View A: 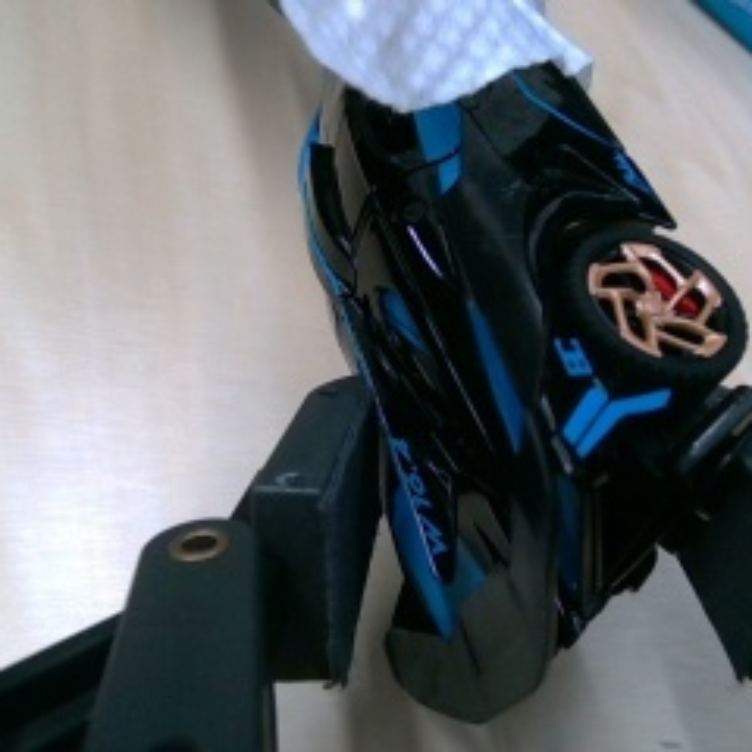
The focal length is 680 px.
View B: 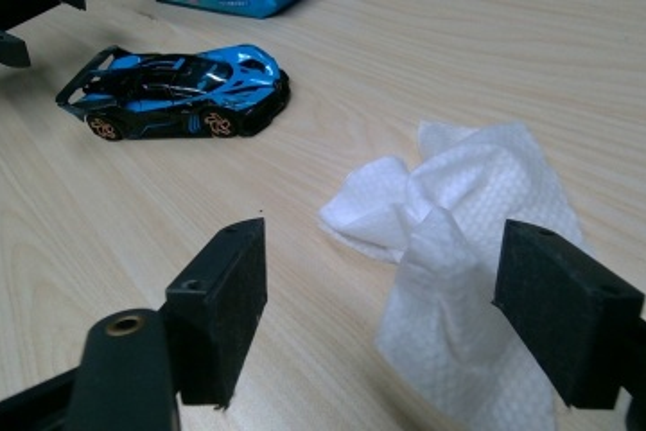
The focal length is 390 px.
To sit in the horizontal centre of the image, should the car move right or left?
right
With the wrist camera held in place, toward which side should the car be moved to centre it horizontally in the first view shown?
left
